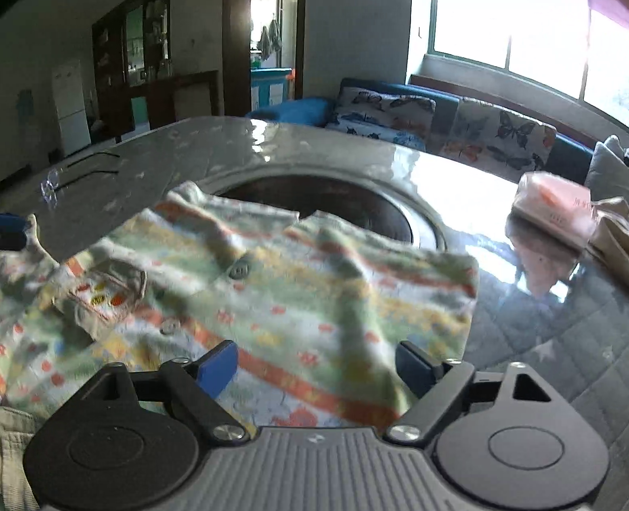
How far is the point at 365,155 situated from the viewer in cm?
46.9

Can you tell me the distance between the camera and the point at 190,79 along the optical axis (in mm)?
2297

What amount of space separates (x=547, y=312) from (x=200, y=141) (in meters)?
0.606

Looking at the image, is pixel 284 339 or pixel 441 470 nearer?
pixel 441 470

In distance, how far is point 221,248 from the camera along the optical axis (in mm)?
245

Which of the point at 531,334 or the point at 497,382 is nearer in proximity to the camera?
the point at 497,382

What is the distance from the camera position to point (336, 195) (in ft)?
1.139

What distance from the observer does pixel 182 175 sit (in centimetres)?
38.9

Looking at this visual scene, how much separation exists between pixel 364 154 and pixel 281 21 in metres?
4.260

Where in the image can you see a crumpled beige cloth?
(615, 235)

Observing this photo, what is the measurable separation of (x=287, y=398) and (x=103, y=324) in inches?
4.97

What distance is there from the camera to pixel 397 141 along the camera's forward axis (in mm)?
1525

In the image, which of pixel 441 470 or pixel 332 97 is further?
pixel 332 97

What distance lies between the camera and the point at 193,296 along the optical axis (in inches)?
7.65

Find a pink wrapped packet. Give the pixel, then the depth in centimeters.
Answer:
(554, 211), 28.8 centimeters

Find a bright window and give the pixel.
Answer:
(518, 37)

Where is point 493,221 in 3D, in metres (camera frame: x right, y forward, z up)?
(0.218, 0.318, 0.044)

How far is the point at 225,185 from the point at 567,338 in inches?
15.81

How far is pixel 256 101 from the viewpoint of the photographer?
3070mm

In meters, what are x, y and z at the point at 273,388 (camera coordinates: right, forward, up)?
(-0.021, 0.143, -0.068)

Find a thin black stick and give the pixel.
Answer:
(95, 172)

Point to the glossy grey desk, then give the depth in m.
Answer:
[558, 336], 0.174 m
